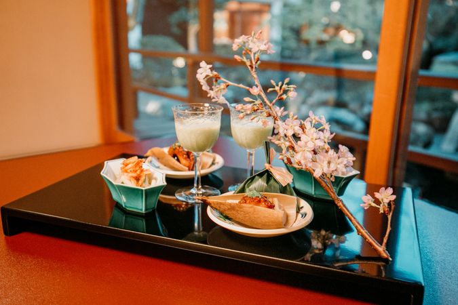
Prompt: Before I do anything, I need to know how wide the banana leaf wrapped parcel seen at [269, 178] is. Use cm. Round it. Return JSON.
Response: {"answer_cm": 7}

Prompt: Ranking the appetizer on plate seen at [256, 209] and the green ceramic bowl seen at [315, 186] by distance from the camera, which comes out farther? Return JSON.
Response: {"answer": "green ceramic bowl"}

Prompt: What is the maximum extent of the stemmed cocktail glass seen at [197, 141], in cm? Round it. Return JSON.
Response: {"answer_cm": 14}

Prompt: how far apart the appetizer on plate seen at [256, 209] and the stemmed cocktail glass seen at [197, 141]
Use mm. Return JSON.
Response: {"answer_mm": 177}

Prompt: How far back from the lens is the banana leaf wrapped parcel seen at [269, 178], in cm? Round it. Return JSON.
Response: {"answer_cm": 84}

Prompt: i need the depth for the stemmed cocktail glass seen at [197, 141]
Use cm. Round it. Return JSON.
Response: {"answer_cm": 89}

